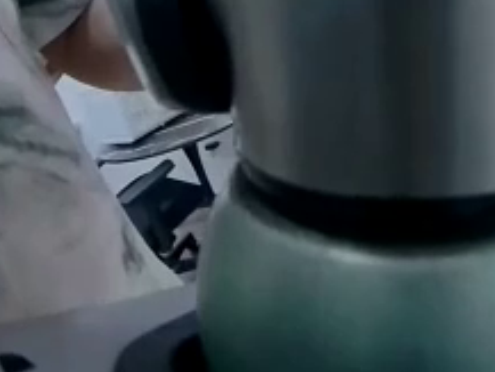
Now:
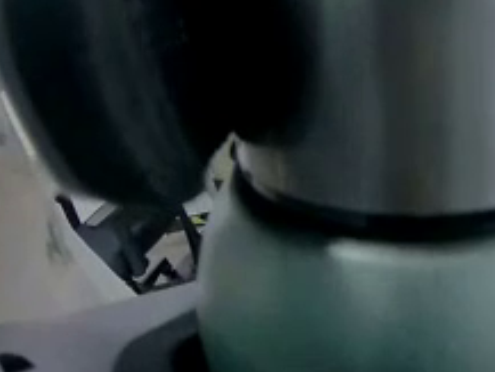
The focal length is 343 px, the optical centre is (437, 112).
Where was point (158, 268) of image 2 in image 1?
[183, 243]
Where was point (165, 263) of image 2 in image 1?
[190, 238]
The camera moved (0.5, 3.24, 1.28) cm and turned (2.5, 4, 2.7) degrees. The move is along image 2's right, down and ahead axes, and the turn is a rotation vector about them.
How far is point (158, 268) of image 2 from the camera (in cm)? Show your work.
In image 1: (183, 243)
Lens distortion: too large to triangulate
Depth by eye ≈ 140.8 cm
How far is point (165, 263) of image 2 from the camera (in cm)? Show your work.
In image 1: (190, 238)
Lens distortion: too large to triangulate
Depth by eye ≈ 148.3 cm
